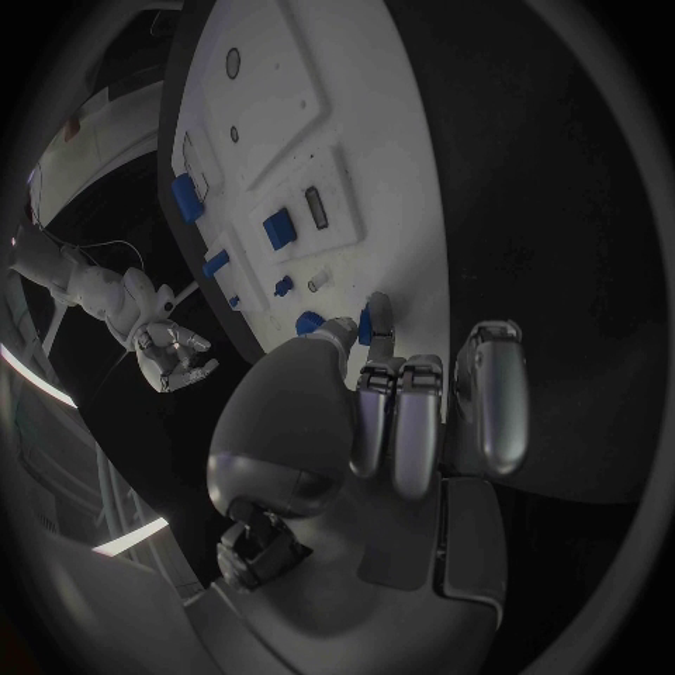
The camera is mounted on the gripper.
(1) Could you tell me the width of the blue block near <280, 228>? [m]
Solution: 0.020 m.
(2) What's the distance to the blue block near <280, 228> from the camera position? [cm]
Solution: 13.4 cm.
